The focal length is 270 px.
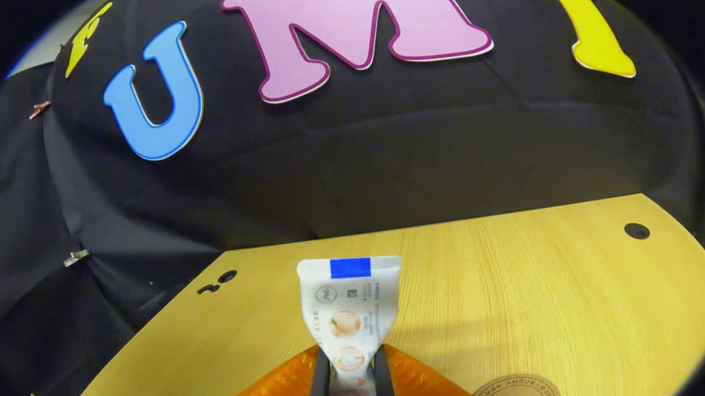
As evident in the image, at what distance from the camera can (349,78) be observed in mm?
366

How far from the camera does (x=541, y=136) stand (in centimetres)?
35.2

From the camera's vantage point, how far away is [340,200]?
1.658 ft

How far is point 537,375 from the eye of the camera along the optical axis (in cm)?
13.9

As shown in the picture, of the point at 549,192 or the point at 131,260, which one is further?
the point at 131,260

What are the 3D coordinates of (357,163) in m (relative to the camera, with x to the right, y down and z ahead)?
(0.009, -0.067, 0.453)

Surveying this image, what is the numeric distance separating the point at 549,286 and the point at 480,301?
95 millimetres

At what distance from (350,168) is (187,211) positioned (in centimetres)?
41.1

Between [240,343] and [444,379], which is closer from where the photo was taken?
[444,379]

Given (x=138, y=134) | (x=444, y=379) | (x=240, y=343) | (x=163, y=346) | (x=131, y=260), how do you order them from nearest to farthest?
(x=444, y=379) < (x=240, y=343) < (x=163, y=346) < (x=138, y=134) < (x=131, y=260)

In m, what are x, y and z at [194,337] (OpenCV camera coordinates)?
(-0.283, 0.269, 0.343)

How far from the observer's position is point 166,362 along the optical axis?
0.294m

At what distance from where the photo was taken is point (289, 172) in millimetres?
483

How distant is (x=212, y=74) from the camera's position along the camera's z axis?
1.223ft

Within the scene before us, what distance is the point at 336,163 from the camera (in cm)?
45.8

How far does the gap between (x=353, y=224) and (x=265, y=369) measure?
1.170ft

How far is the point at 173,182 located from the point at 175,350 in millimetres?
415

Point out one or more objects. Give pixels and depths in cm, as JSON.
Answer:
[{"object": "toothpaste", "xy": [349, 324], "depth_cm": 11.6}, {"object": "desk", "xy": [520, 299], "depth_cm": 24.1}]
